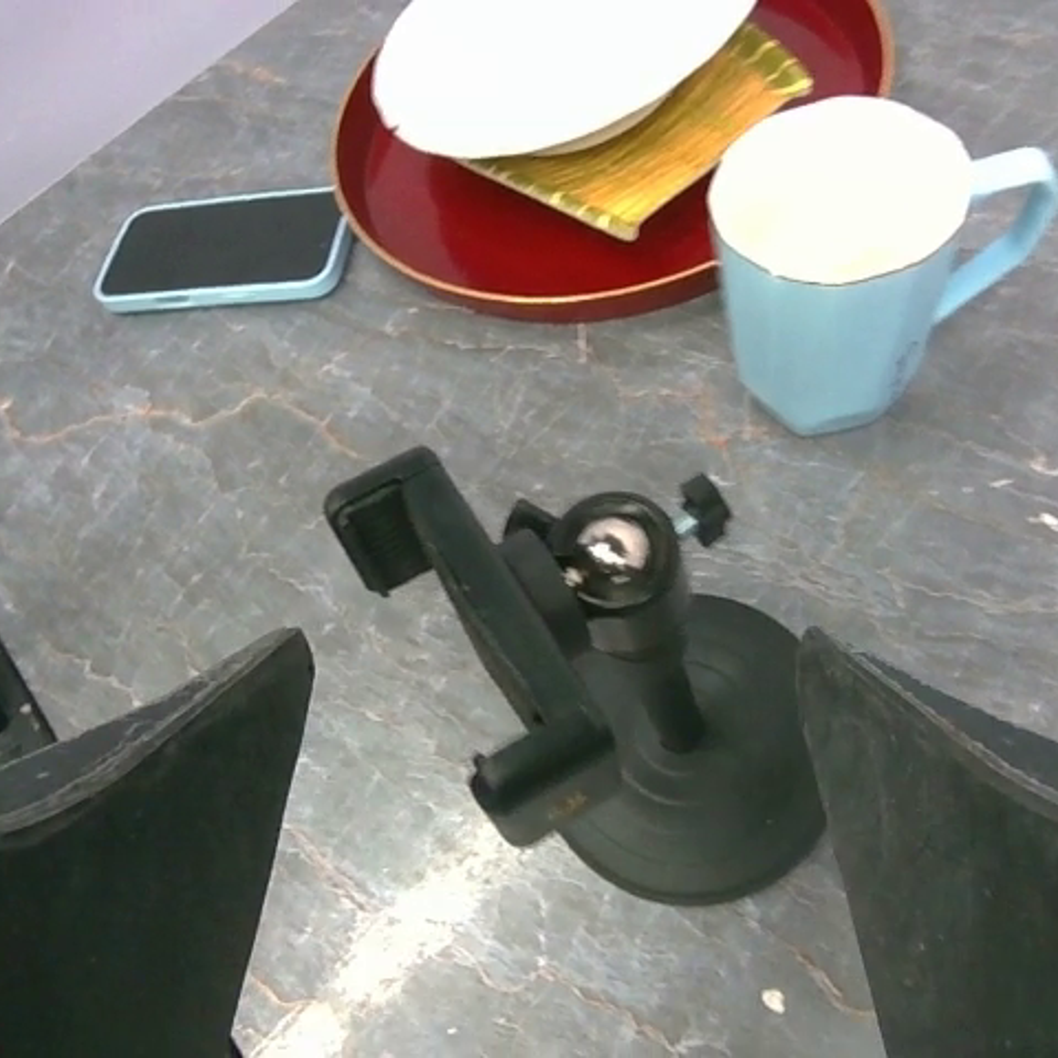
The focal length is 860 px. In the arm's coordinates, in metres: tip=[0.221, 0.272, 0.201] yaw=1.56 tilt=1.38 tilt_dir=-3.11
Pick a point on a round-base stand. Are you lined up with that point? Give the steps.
Round-base stand: at (691, 761)
Where the gripper would land if lowered straight down: (553, 651)
Error right in the picture ≈ 0.012 m
Error up in the picture ≈ 0.022 m (as if seen from straight overhead; perspective puts the point's pixel below the landing spot)
Picture right, in the arm's axes = (cos(yaw), sin(yaw)) = (cos(1.56), sin(1.56)) = (0.011, 1.000)
Picture up, in the arm's axes = (-sin(yaw), cos(yaw)) = (-1.000, 0.011)
Move = error right · picture right + error up · picture up = 0.012 · (0.011, 1.000) + 0.022 · (-1.000, 0.011) = (-0.022, 0.012) m
Goal = tip + move = (0.221, 0.272) + (-0.022, 0.012) = (0.199, 0.284) m
Distance to move = √((-0.022)² + 0.012²) = 0.025 m
Lined up (within 0.02 m)? 0.025 ≥ 0.02, so no
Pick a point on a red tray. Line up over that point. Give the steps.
Red tray: at (525, 254)
Where the gripper would land if lowered straight down: (553, 651)
Error right in the picture ≈ -0.052 m
Error up in the picture ≈ 0.285 m
Picture right, in the arm's axes = (cos(yaw), sin(yaw)) = (cos(1.56), sin(1.56)) = (0.011, 1.000)
Picture up, in the arm's axes = (-sin(yaw), cos(yaw)) = (-1.000, 0.011)
Move = error right · picture right + error up · picture up = -0.052 · (0.011, 1.000) + 0.285 · (-1.000, 0.011) = (-0.286, -0.049) m
Goal = tip + move = (0.221, 0.272) + (-0.286, -0.049) = (-0.065, 0.223) m
Distance to move = √((-0.286)² + (-0.049)²) = 0.290 m
Lined up already (within 0.02 m)? 0.290 ≥ 0.02, so no
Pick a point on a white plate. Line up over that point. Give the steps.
White plate: at (525, 56)
Where the gripper would land if lowered straight down: (553, 651)
Error right in the picture ≈ -0.044 m
Error up in the picture ≈ 0.392 m
Picture right, in the arm's axes = (cos(yaw), sin(yaw)) = (cos(1.56), sin(1.56)) = (0.011, 1.000)
Picture up, in the arm's axes = (-sin(yaw), cos(yaw)) = (-1.000, 0.011)
Move = error right · picture right + error up · picture up = -0.044 · (0.011, 1.000) + 0.392 · (-1.000, 0.011) = (-0.392, -0.040) m
Goal = tip + move = (0.221, 0.272) + (-0.392, -0.040) = (-0.171, 0.232) m
Distance to move = √((-0.392)² + (-0.040)²) = 0.394 m
Lined up already (within 0.02 m)? 0.394 ≥ 0.02, so no
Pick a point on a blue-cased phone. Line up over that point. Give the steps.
Blue-cased phone: at (223, 247)
Where the gripper would land if lowered straight down: (553, 651)
Error right in the picture ≈ -0.228 m
Error up in the picture ≈ 0.324 m
Picture right, in the arm's axes = (cos(yaw), sin(yaw)) = (cos(1.56), sin(1.56)) = (0.011, 1.000)
Picture up, in the arm's axes = (-sin(yaw), cos(yaw)) = (-1.000, 0.011)
Move = error right · picture right + error up · picture up = -0.228 · (0.011, 1.000) + 0.324 · (-1.000, 0.011) = (-0.327, -0.224) m
Goal = tip + move = (0.221, 0.272) + (-0.327, -0.224) = (-0.106, 0.048) m
Distance to move = √((-0.327)² + (-0.224)²) = 0.396 m
Lined up already (within 0.02 m)? 0.396 ≥ 0.02, so no
